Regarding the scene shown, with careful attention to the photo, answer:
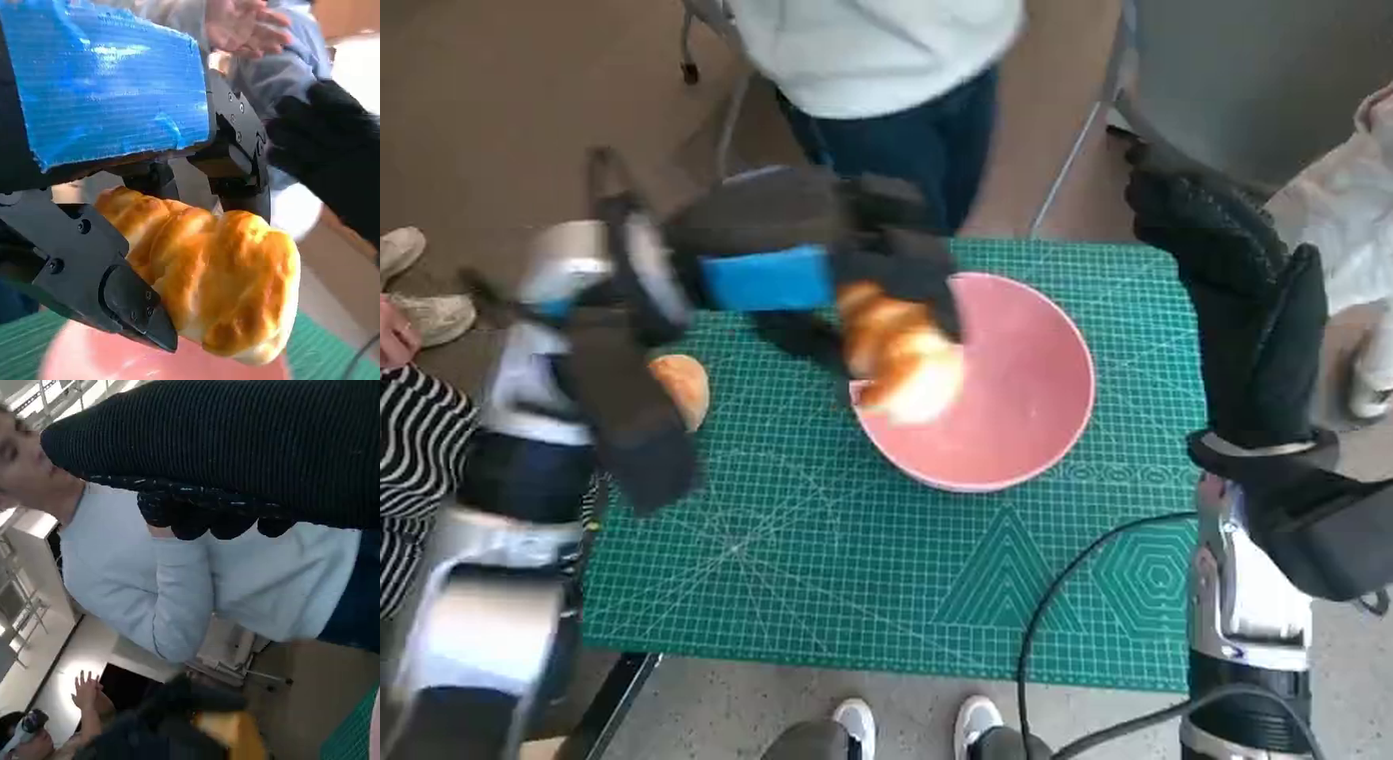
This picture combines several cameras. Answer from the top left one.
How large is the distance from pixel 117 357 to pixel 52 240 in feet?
0.927

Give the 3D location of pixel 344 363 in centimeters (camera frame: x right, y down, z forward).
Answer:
(19.7, 22.3, 38.0)

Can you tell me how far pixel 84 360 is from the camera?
0.895ft

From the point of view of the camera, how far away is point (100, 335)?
0.294 meters

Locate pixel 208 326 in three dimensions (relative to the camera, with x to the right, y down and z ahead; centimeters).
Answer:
(0.7, 5.0, 11.3)

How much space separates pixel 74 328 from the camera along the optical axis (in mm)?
266

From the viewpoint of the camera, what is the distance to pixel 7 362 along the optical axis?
343 mm

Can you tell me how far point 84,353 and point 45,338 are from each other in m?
0.135

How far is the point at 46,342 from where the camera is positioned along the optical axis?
37.3cm

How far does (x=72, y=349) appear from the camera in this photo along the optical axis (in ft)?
0.853

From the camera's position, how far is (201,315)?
113 mm

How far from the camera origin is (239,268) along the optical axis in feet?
0.372

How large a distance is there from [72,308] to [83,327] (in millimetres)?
223

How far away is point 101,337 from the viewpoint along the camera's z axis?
0.296 metres

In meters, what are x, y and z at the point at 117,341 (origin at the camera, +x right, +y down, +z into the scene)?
(-0.072, 0.151, 0.311)
